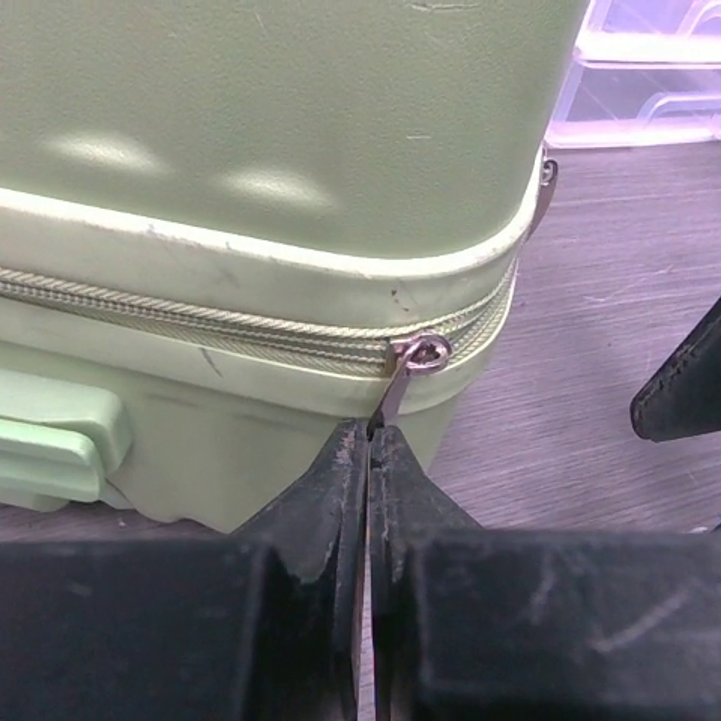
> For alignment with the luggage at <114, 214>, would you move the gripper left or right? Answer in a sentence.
From the hand's current position, the luggage at <114, 214> is to the left.
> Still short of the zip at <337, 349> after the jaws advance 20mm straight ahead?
No.
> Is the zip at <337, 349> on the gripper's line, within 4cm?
Yes.
